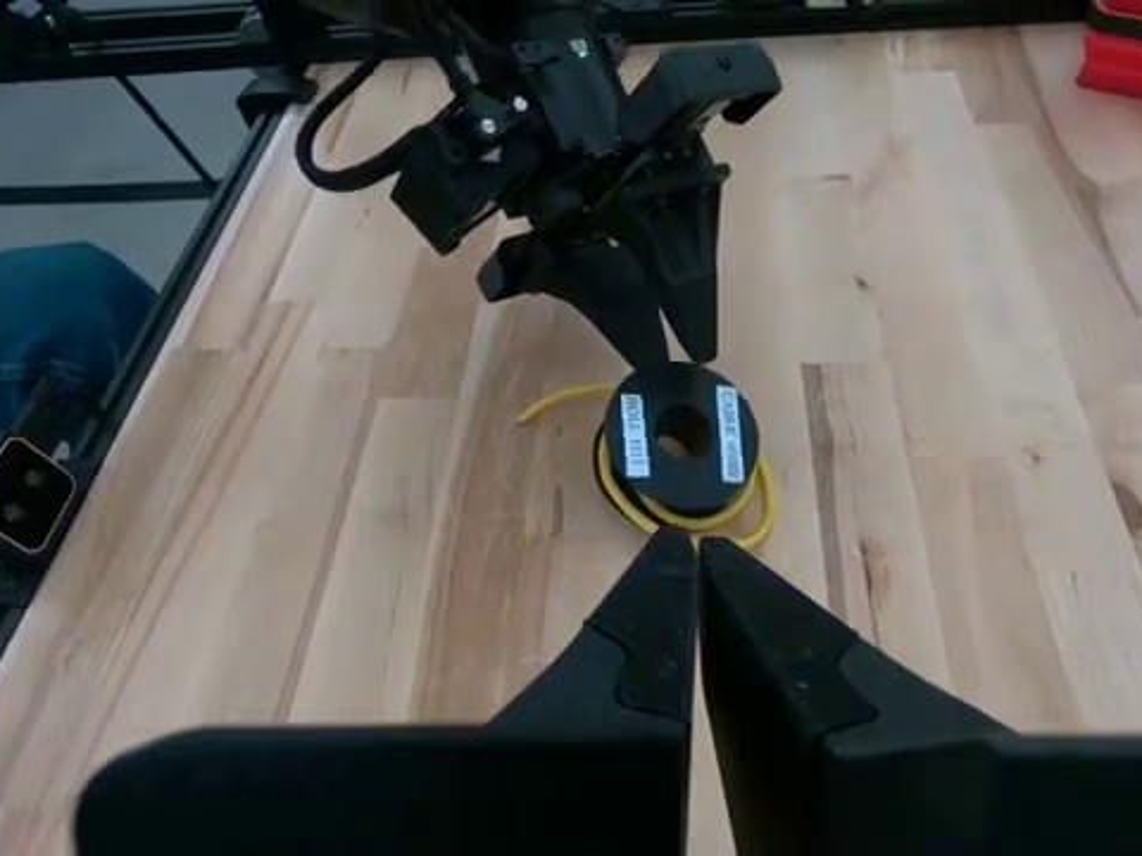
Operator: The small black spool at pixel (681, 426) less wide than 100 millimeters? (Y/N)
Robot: Y
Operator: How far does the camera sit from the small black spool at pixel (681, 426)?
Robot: 339 millimeters
